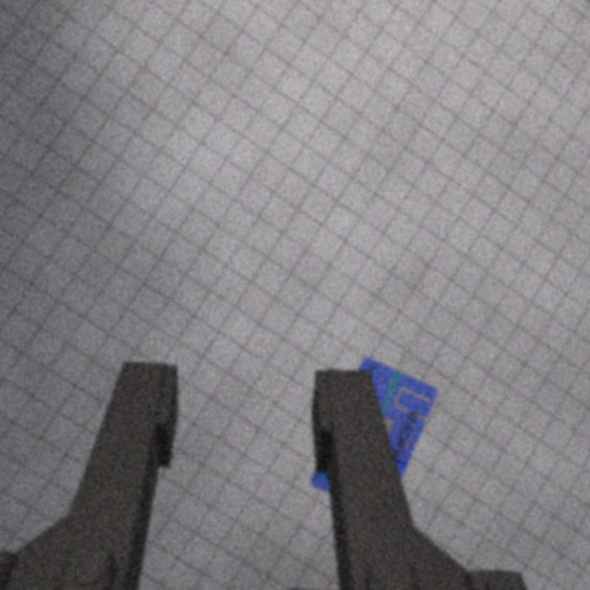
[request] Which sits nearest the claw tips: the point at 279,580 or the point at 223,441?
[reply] Pretty sure it's the point at 223,441.
